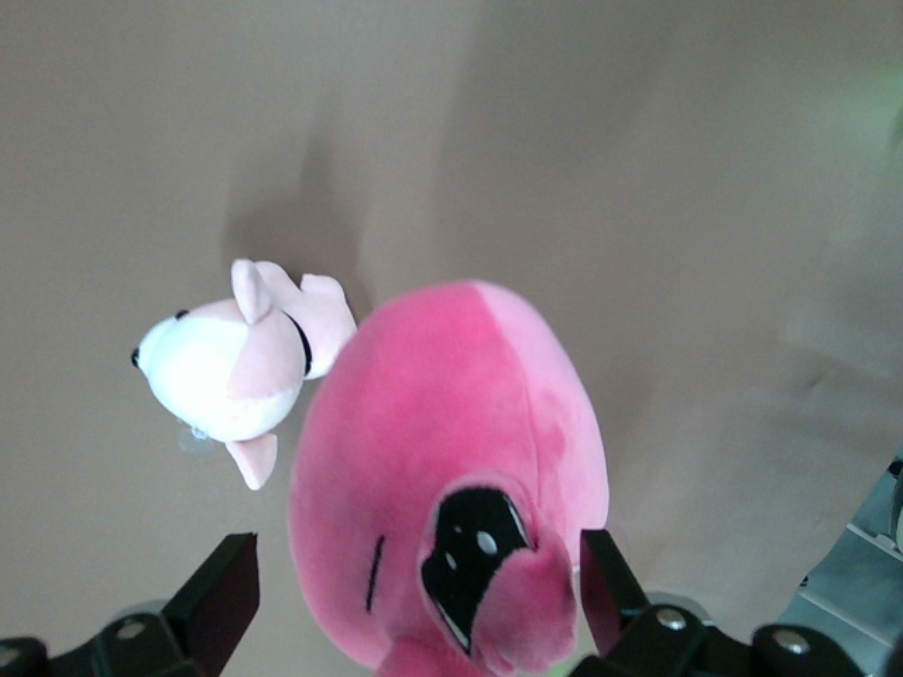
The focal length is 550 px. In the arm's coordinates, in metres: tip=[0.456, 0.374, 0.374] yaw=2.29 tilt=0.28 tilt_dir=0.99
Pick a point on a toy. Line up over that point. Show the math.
Toy: at (449, 480)
Where the gripper would land: (418, 539)
Error right in the image ≈ 0.010 m
Error up in the image ≈ 0.016 m
Image right, in the arm's axes = (cos(yaw), sin(yaw)) = (cos(2.29), sin(2.29)) = (-0.659, 0.752)
Image up, in the arm's axes = (-sin(yaw), cos(yaw)) = (-0.752, -0.659)
Move = error right · image right + error up · image up = 0.010 · (-0.659, 0.752) + 0.016 · (-0.752, -0.659) = (-0.019, -0.003) m
Target = tip + move = (0.456, 0.374) + (-0.019, -0.003) = (0.437, 0.371) m
Length of the move = √((-0.019)² + (-0.003)²) = 0.019 m
Lined up before moving (within 0.02 m)? 0.019 < 0.02, so yes
